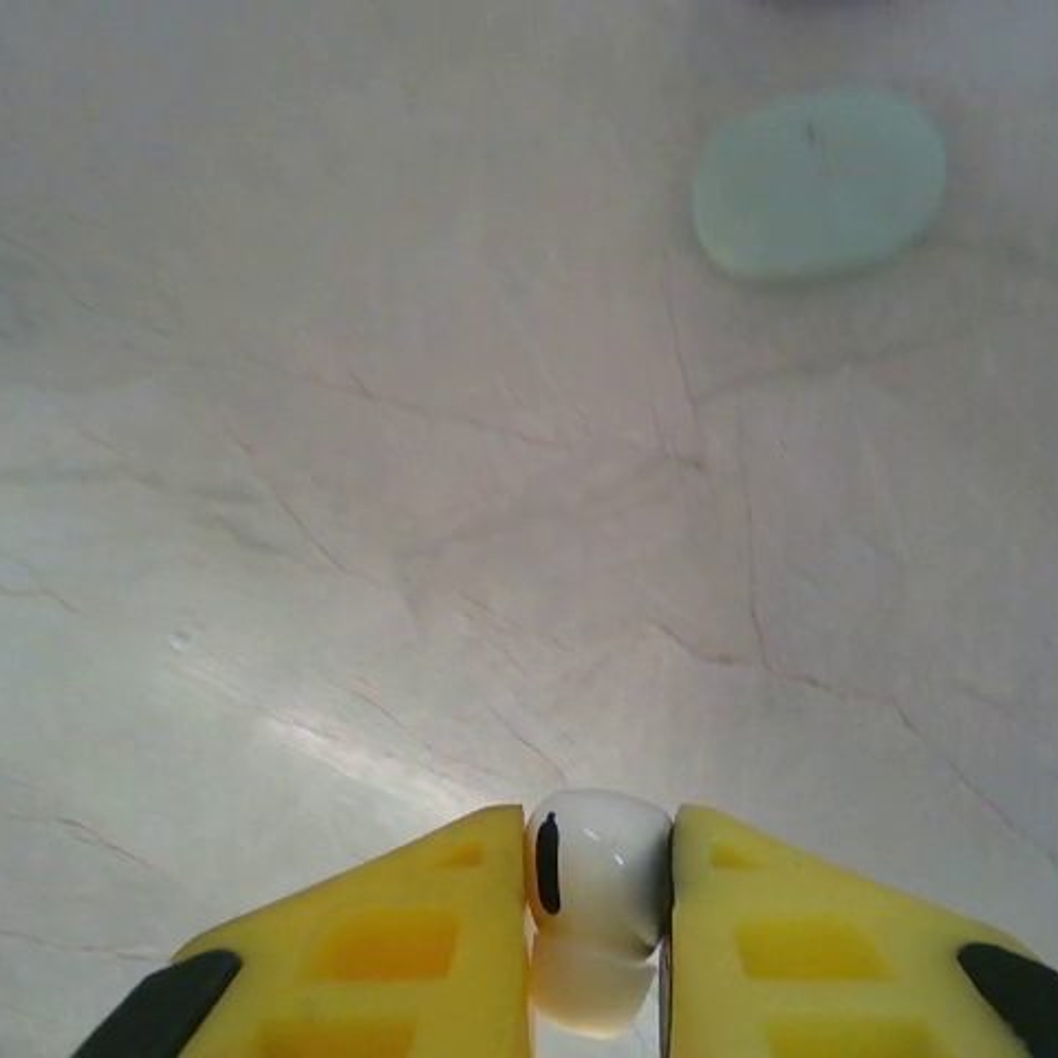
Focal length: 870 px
Query: Which way should the mint-green pebble case located at (x=818, y=181) slide to reach the nearer side edge of the photo, left or right?
A) left
B) right
Result: B) right
Query: When the mint-green pebble case located at (x=818, y=181) is dragged toward the photo's centre, which side of it leads, right or left?
A) right
B) left
Result: B) left
